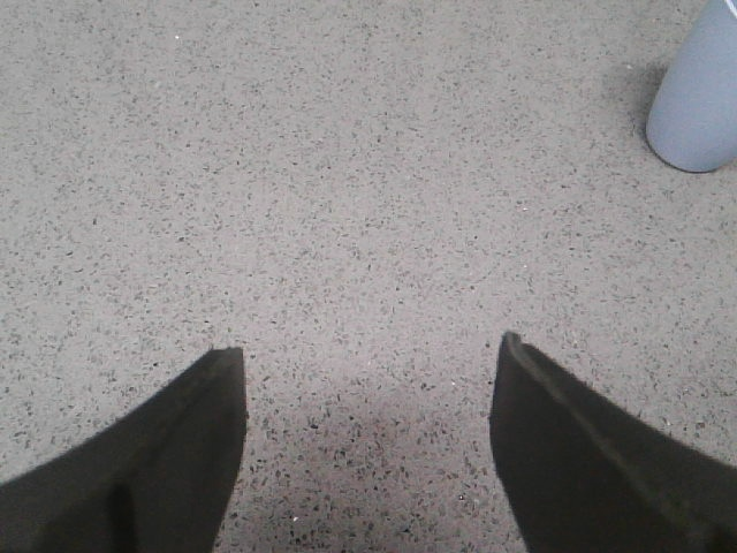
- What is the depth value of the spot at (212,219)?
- 0.318 m
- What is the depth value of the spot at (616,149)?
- 0.365 m
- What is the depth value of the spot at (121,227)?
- 0.312 m
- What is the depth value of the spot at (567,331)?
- 0.301 m
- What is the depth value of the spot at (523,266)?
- 0.318 m
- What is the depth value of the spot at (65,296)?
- 0.290 m
